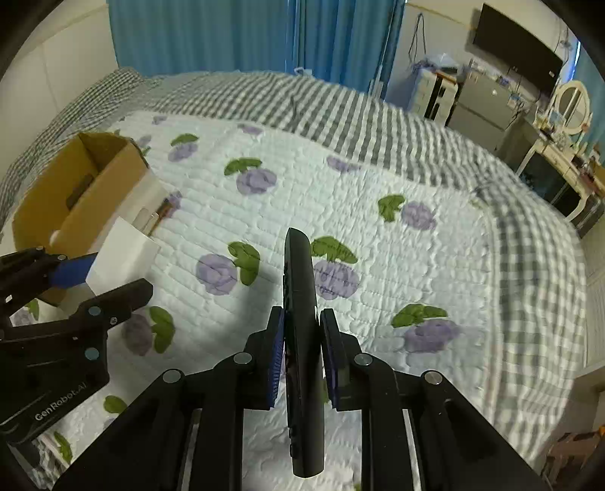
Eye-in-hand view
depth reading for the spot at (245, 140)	29 centimetres
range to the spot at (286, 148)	28 centimetres
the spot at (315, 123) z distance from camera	31 centimetres
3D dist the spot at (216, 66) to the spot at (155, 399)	169 centimetres
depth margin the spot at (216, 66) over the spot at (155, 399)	101 centimetres
